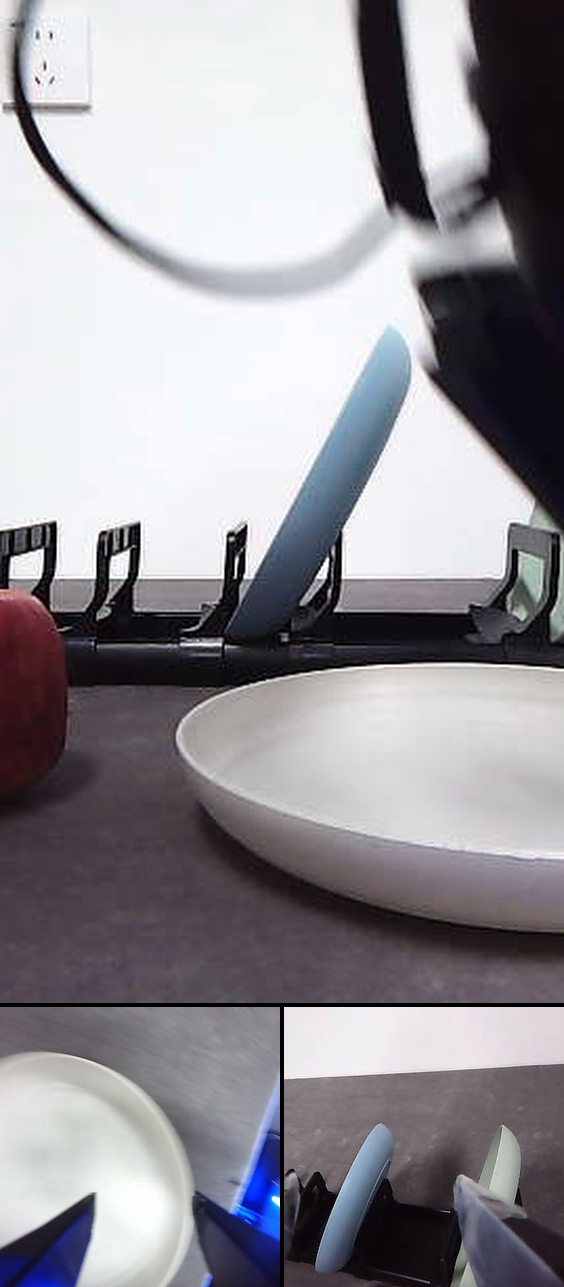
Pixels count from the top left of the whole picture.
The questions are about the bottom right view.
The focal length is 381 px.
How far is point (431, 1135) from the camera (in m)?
0.68
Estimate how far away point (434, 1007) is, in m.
0.75
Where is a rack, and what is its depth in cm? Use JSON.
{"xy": [397, 1237], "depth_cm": 53.6}
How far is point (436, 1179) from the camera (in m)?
0.60
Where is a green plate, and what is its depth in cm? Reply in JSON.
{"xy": [506, 1166], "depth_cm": 34.7}
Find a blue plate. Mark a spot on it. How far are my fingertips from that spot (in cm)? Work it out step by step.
Where the fingertips would meet: pixel (377, 1187), depth ≈ 13.4 cm
Blue plate: pixel (355, 1204), depth ≈ 40.2 cm
Ahead = object depth − fingertip depth = 40.2 − 13.4 = 26.8 cm
Right of the fingertips ≈ -2.3 cm
Down from the fingertips ≈ 6.9 cm
Total distance = √(ahead² + right² + down²) = √(26.8² + (-2.3)² + 6.9²) = 27.8 cm
